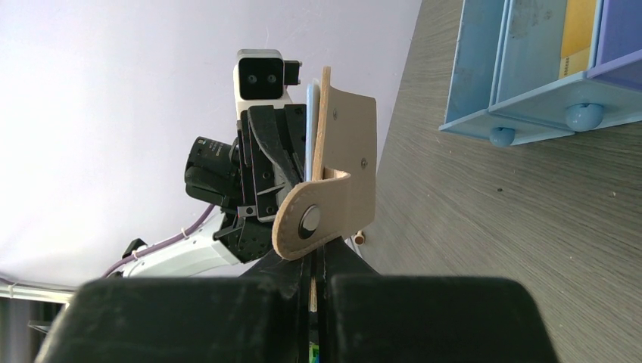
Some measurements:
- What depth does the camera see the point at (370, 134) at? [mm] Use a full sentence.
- The camera is separated from the point at (370, 134) by 153 mm.
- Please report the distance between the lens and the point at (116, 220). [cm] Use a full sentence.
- The distance from the camera to the point at (116, 220) is 79.4 cm.
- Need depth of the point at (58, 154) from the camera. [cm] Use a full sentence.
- The camera is separated from the point at (58, 154) by 74.0 cm.
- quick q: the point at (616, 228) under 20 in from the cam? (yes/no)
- yes
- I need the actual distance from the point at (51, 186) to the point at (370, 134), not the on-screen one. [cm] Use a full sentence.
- The vector from the point at (51, 186) to the point at (370, 134) has a length of 89.4 cm.
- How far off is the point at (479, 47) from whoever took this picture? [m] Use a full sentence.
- The z-distance from the camera to the point at (479, 47) is 0.312 m.
